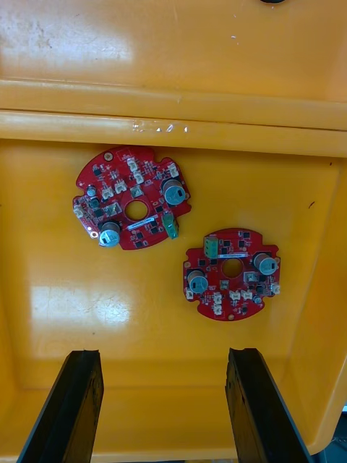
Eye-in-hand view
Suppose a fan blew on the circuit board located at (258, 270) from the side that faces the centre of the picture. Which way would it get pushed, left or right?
right
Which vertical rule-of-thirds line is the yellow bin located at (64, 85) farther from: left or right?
right
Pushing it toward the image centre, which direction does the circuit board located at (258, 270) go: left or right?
left
